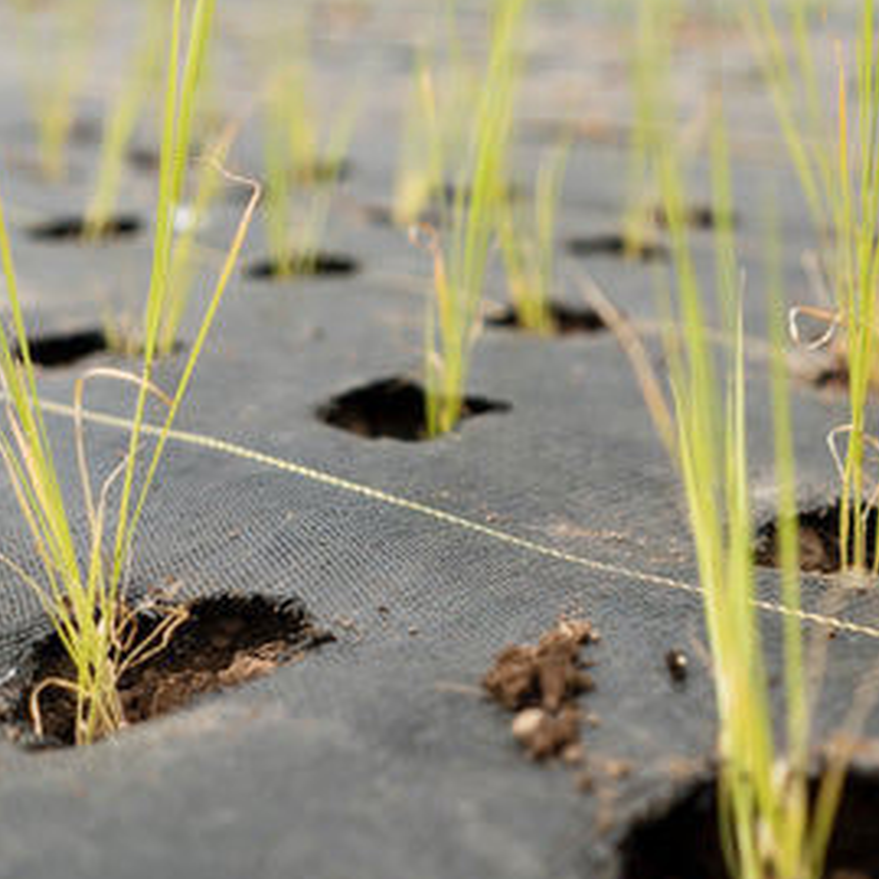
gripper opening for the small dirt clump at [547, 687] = 4cm
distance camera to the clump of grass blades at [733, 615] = 48cm
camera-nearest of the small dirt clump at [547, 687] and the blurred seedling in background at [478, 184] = The small dirt clump
